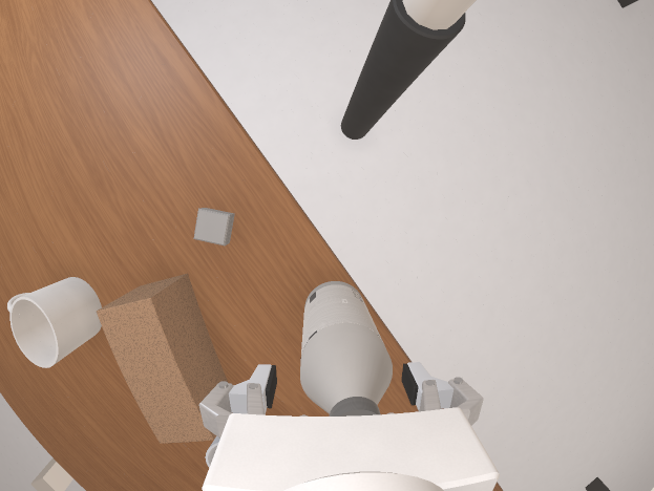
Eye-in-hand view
- Let me check the distance from the box located at <165, 356> to the surface at <180, 465>. [inches] Leave out the unit.
= 11
- How far is the box located at <165, 356> from me, looking through this camera (inches)? Leave out the unit.
= 10
- Compute the norm of the vector from the surface at <325, 37> to the block located at <213, 226>. [inches] Leave out the unit.
= 37
- what is distance of the mug located at <64, 317> to the camera
[inches] Leave out the unit.
= 11
- I'd like the distance from the camera to the block located at <213, 226>. [inches] Leave out the unit.
= 13
